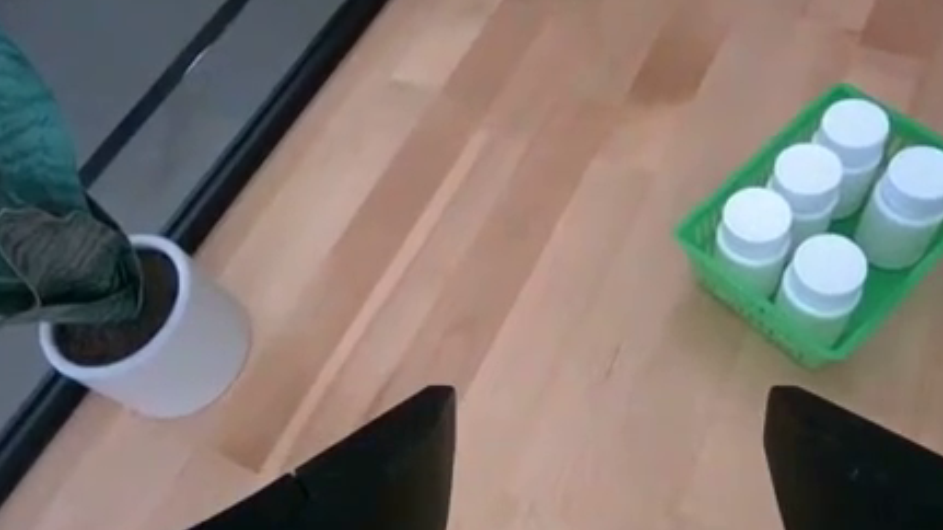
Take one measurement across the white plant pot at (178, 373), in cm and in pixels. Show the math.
Actual span ≈ 8.6 cm
Opposite edges: (99, 391), (209, 281)
Span in the image = √((209 - 99)² + (391 - 281)²) = 156 px
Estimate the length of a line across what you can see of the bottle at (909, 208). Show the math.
Actual span ≈ 3.7 cm
Opposite edges: (876, 188), (937, 226)
Span in the image = √((937 - 876)² + (226 - 188)²) = 72 px
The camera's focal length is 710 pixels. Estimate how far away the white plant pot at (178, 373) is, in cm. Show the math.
Distance = focal length · actual span / span in the image = 710 · 8.6 / 156 = 39.1 cm
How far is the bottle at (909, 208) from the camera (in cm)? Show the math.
Distance = focal length · actual span / span in the image = 710 · 3.7 / 72 = 36.5 cm
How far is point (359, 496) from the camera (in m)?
0.069
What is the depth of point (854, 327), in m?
0.402
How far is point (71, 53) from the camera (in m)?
2.098
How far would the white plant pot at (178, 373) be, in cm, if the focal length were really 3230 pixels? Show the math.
Distance = focal length · actual span / span in the image = 3230 · 8.6 / 156 = 178.1 cm
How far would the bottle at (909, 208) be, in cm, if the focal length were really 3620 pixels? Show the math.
Distance = focal length · actual span / span in the image = 3620 · 3.7 / 72 = 186.0 cm
